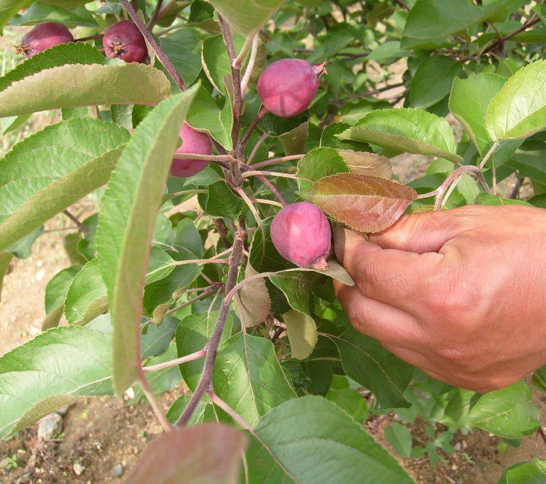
**Question:** How broad is the reddish young leaf at pixel (361,200)?
**Answer:** 2.7cm

**Question:** What would you say the width of the small unripe apple at pixel (303,235) is?
**Answer:** 2.7cm

**Question:** Along the viewing direction, how far away is the reddish young leaf at pixel (361,200)?
**Answer:** 35.8cm

